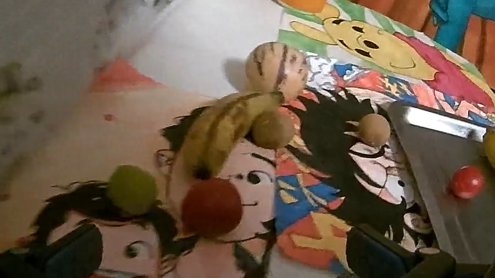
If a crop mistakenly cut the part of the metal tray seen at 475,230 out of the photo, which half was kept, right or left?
left
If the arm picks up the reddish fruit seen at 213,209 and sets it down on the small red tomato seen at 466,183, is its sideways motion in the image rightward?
yes
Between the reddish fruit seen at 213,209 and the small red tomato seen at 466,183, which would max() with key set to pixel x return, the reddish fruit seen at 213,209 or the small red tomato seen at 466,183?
the small red tomato
